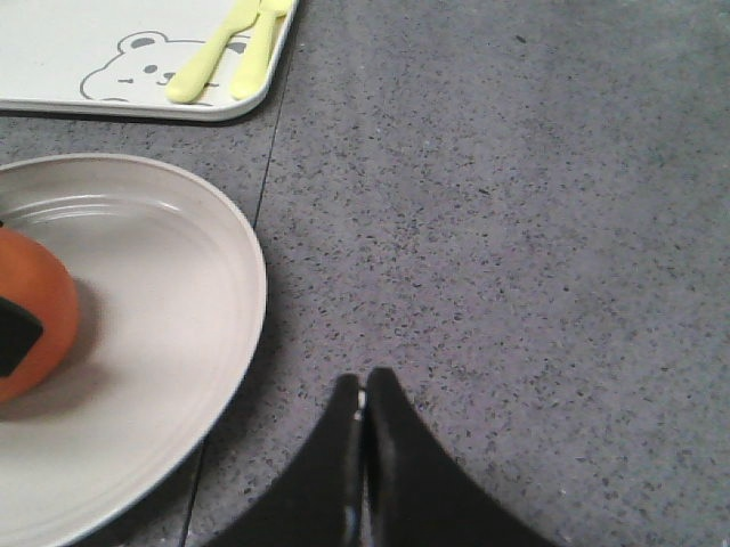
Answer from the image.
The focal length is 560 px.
Is a plate in the frame?
yes
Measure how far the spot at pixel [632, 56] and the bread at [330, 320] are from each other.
no bread in this image
